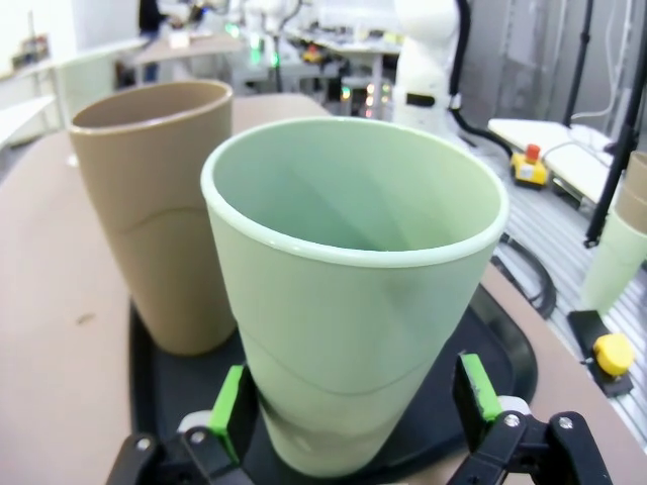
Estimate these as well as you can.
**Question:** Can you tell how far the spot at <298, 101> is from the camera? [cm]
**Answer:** 70.6 centimeters

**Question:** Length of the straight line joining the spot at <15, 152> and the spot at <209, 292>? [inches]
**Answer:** 152.1 inches

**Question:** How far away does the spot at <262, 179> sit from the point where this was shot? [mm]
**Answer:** 113 millimeters

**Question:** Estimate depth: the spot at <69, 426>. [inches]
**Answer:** 6.8 inches

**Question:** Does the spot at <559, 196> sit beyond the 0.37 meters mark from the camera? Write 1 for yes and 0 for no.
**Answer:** 1

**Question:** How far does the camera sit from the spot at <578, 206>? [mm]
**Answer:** 726 millimeters

